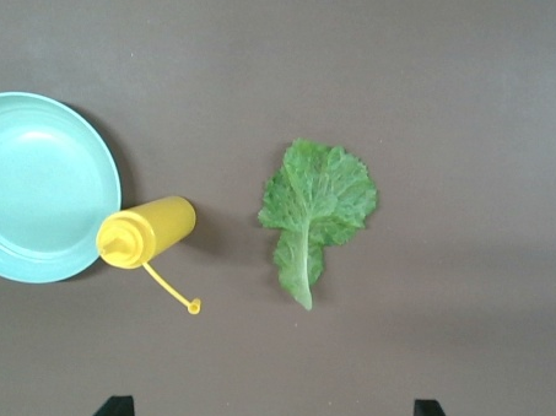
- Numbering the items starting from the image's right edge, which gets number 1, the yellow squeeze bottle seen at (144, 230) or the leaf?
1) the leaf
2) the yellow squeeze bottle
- 1
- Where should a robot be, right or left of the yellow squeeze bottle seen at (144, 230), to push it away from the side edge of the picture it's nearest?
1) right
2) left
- 2
